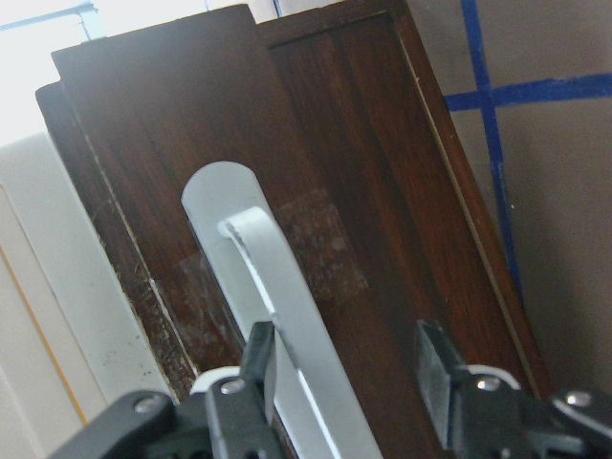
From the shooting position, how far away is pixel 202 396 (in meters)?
0.111

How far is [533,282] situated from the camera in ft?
0.870

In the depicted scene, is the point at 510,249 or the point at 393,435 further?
the point at 510,249

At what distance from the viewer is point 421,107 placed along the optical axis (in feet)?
0.868

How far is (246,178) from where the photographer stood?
7.36 inches

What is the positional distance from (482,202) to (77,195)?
0.222 metres

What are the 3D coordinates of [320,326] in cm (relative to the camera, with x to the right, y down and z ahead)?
(0.2, 3.5, 15.8)

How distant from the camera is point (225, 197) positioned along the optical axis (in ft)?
0.606

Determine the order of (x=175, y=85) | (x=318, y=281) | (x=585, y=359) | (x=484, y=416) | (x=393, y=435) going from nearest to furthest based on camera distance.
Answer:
(x=484, y=416) < (x=175, y=85) < (x=318, y=281) < (x=393, y=435) < (x=585, y=359)

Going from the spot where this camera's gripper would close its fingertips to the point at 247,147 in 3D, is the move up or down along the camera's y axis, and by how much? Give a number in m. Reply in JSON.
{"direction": "up", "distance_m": 0.074}

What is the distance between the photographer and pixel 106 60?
183 millimetres

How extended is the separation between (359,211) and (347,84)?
0.072 metres

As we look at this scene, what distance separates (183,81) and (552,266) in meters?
0.214

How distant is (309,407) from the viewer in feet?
0.522

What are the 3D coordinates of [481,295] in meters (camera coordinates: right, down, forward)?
(0.102, 0.041, 0.273)

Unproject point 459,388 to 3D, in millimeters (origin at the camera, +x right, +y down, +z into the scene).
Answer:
(35, 39, 109)

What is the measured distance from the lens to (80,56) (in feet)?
0.592

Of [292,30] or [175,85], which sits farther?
[292,30]

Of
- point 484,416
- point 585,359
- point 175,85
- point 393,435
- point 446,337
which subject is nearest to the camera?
point 484,416

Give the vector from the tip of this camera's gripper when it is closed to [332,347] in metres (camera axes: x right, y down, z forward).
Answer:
(-0.005, 0.004, -0.001)

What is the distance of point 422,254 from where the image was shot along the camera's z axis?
26.1cm

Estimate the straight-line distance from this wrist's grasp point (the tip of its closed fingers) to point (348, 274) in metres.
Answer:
0.060

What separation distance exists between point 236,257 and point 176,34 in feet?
0.323

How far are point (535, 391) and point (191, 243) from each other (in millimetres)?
233

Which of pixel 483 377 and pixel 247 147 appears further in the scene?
pixel 247 147

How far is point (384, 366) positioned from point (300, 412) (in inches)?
3.11

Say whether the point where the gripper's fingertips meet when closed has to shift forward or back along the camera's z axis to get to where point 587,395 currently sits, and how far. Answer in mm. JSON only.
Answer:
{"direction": "back", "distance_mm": 59}
